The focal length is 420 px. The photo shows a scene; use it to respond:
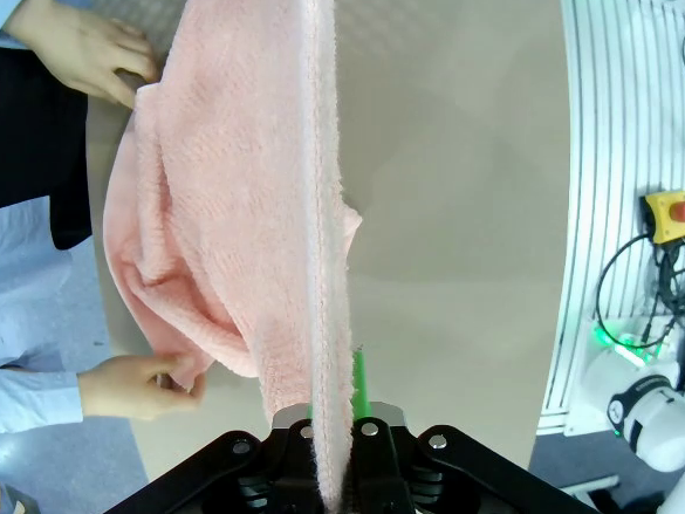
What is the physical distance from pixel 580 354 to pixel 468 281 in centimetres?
35.6

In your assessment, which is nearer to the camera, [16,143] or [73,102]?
[16,143]

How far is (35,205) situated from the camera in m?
0.398

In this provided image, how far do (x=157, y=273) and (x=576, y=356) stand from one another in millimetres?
682

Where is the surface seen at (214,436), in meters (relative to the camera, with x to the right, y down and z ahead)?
(-0.179, 0.251, 0.540)

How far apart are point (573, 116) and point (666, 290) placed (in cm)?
35.8

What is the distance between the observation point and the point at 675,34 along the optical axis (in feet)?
1.706

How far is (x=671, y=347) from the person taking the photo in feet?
2.037

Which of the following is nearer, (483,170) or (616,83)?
(483,170)

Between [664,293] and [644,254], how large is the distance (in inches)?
3.24

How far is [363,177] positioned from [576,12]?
1.555 ft

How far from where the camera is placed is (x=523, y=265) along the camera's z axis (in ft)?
1.571

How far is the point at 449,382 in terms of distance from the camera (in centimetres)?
51.4

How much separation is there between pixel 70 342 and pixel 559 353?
68.07 inches

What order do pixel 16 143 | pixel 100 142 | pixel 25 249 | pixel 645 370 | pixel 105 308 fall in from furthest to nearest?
1. pixel 645 370
2. pixel 105 308
3. pixel 100 142
4. pixel 25 249
5. pixel 16 143

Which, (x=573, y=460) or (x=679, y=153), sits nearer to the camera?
(x=679, y=153)

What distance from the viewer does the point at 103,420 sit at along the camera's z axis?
1.576 metres

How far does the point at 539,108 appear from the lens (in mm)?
437

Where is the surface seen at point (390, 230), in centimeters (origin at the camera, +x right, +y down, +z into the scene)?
(5.4, -3.0, 47.2)

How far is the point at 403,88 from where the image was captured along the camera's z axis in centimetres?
43.7

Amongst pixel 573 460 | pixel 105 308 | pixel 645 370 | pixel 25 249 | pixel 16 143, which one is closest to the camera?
pixel 16 143

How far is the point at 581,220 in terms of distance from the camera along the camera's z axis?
607 millimetres

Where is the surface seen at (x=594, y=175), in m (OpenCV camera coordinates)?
(0.403, -0.132, 0.589)
